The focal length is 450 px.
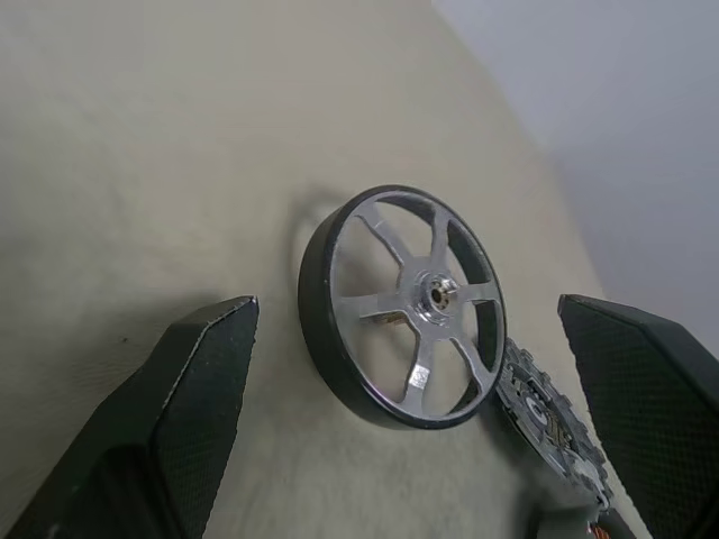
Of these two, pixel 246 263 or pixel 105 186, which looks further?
pixel 246 263

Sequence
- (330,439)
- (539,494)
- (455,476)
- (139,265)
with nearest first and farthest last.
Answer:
(139,265) < (330,439) < (455,476) < (539,494)

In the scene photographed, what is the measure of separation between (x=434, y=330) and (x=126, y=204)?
8.8 cm

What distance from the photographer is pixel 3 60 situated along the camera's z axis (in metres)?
0.092

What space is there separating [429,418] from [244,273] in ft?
0.210

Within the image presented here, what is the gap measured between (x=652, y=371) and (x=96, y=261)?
0.345ft

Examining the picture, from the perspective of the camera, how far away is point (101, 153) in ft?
0.335

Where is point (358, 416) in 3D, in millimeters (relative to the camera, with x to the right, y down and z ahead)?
(0, 41, 127)

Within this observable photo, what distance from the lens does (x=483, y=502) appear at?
0.530ft

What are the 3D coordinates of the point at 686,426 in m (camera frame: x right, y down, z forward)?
(0.047, 0.022, 0.062)

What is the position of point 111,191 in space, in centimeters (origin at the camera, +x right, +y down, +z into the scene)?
(-5.7, -1.9, 10.0)

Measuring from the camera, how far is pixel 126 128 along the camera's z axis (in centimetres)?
11.0

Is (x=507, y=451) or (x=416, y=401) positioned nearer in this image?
(x=416, y=401)

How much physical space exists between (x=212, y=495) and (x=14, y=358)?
0.134 feet

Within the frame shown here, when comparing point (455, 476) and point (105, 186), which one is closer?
point (105, 186)

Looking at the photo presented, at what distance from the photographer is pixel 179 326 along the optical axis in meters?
0.075

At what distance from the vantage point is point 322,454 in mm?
117

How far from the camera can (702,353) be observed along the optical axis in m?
0.067

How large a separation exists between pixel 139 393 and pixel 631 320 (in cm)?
8.0

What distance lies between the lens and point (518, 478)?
7.33 inches

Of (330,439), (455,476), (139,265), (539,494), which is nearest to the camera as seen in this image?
(139,265)

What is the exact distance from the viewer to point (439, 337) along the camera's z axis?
131 millimetres

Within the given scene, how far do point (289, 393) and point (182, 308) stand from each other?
0.035 metres
